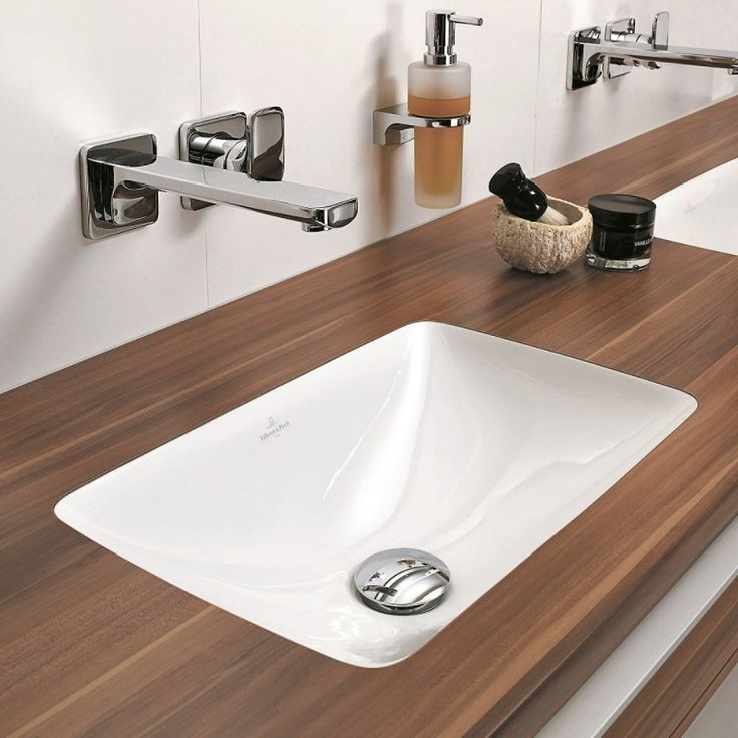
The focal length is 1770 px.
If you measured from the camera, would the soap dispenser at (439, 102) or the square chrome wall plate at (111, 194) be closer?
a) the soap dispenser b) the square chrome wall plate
b
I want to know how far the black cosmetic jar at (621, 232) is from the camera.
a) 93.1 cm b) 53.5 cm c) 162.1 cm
c
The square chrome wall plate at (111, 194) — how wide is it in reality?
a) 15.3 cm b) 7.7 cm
b
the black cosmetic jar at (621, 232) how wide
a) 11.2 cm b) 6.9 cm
b
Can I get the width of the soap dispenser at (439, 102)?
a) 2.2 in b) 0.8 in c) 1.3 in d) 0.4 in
a
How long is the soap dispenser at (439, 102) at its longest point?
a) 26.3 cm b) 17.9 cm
b
